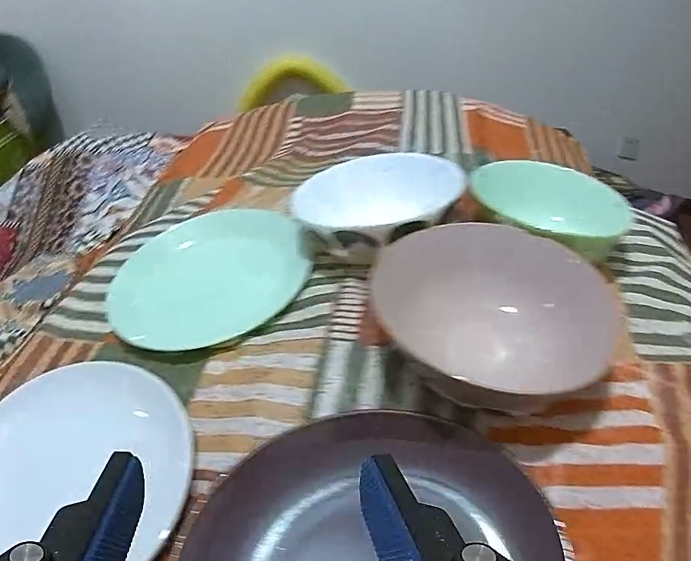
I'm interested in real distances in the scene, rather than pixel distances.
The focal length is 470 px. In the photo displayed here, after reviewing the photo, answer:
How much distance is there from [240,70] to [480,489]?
1567 mm

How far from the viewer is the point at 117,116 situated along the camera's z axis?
1557 mm

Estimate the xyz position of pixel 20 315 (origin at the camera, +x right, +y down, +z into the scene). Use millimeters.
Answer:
(-500, 41, 607)

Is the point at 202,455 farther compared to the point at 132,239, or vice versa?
the point at 132,239

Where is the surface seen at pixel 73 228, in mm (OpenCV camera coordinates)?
(-543, -123, 841)

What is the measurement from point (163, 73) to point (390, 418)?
5.266 ft

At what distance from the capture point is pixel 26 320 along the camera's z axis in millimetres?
602

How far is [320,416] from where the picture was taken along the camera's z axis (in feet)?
0.870

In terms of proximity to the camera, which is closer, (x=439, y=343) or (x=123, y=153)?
(x=439, y=343)

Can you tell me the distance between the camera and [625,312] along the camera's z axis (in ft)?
1.013

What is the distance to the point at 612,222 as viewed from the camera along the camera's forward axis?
1.163 ft

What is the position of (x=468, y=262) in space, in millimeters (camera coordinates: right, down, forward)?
(86, -14, 322)

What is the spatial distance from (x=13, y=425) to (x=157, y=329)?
139 millimetres

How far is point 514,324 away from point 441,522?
0.802ft

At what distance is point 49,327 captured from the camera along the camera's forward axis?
0.370 metres

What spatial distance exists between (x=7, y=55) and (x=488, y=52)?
1680mm

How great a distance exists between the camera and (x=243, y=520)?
210mm

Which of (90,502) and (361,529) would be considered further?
(361,529)

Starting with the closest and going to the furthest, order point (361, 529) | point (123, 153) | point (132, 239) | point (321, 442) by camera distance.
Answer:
point (361, 529) < point (321, 442) < point (132, 239) < point (123, 153)

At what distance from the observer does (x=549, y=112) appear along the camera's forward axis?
152.9 cm

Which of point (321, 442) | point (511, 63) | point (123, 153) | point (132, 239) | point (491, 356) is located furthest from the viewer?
point (511, 63)

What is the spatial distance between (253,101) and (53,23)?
2.712ft

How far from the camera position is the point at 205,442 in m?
0.264
